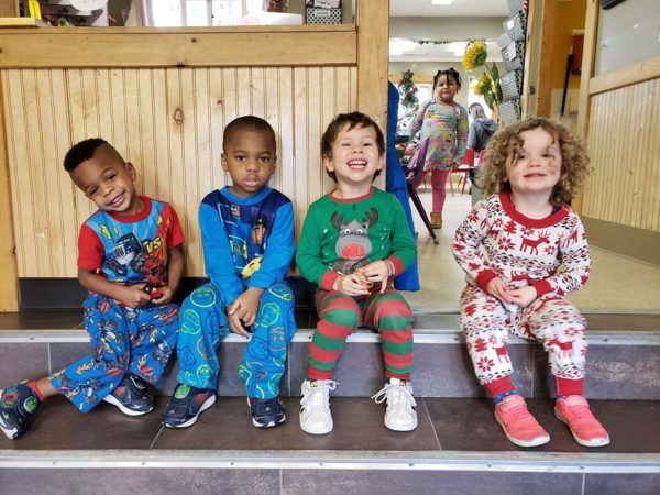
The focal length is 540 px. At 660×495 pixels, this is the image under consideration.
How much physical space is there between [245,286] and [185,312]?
22 centimetres

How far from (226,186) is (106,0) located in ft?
2.41

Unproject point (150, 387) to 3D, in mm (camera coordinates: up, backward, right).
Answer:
(-421, -1620, -540)

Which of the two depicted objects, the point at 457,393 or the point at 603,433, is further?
the point at 457,393

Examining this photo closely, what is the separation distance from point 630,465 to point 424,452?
474 mm

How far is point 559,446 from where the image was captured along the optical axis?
131 cm

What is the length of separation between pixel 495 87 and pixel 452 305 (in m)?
2.98

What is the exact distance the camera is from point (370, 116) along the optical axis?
173cm

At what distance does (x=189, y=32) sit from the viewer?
172 cm

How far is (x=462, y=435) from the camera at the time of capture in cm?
137

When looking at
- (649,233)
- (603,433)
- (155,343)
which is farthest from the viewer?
(649,233)

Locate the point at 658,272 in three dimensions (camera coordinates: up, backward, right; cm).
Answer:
(-11, -247, 150)

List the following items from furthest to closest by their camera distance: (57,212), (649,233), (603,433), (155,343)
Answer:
1. (649,233)
2. (57,212)
3. (155,343)
4. (603,433)

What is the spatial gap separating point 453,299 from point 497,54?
9.60 m

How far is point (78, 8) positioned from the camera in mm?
1780

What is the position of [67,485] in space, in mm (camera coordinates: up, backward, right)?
(-564, -1278, -621)

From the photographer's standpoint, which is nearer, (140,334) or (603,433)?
(603,433)

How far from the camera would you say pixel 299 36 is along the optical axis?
172 centimetres

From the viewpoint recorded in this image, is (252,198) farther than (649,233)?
No

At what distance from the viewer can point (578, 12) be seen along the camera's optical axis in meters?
3.74

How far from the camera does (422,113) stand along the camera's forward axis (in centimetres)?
404

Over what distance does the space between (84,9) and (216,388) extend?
1.31 metres

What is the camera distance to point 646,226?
2664mm
